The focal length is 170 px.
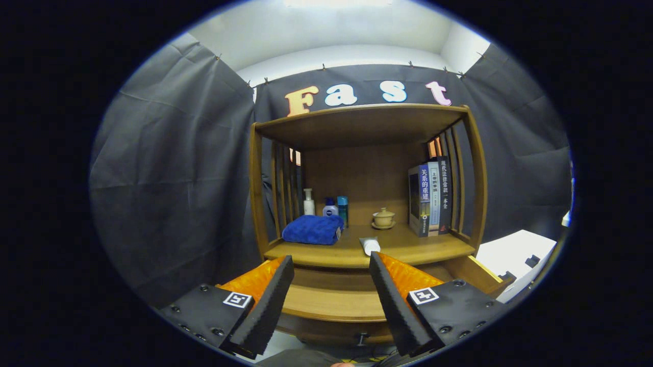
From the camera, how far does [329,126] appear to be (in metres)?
0.440

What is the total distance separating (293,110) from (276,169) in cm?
99.1

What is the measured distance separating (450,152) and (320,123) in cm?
41.3

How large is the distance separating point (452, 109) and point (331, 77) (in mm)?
1249

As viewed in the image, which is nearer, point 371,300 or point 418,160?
point 371,300

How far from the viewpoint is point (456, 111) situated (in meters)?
0.284

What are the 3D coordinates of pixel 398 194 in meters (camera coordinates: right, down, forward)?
(0.281, 0.023, 0.656)

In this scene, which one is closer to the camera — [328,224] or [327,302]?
[327,302]

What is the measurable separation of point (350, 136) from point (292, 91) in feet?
3.717

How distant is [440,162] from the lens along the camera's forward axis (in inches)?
16.55

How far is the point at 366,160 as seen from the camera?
682mm

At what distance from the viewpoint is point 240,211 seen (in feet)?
3.254

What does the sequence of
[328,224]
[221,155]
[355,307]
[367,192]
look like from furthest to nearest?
[221,155], [367,192], [328,224], [355,307]

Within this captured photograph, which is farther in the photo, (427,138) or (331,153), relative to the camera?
(331,153)

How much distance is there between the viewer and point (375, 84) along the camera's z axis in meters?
1.035

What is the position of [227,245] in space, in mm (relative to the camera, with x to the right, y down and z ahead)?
(-630, 385, 823)

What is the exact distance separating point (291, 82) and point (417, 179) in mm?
1480

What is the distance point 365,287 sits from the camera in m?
0.379

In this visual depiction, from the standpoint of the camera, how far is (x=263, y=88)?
4.263 feet

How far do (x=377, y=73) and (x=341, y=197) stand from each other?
1.254 metres

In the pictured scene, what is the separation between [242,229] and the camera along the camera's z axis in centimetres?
98.8

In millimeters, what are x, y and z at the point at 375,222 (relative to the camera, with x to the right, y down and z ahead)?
(170, 141, 609)

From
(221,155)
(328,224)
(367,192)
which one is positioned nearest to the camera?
(328,224)
